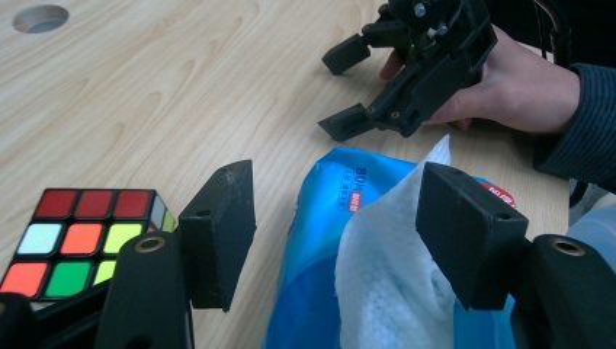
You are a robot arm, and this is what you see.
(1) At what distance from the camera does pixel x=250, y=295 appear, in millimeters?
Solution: Pixel x=250, y=295 sits about 195 mm away.
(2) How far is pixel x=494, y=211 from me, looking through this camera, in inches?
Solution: About 2.8 in.
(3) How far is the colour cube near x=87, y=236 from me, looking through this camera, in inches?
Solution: It's about 5.9 in away.
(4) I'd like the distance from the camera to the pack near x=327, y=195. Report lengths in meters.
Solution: I'd estimate 0.164 m.
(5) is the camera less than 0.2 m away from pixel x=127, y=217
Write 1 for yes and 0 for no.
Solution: 1
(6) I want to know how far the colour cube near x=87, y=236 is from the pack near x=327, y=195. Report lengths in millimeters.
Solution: roughly 118 mm
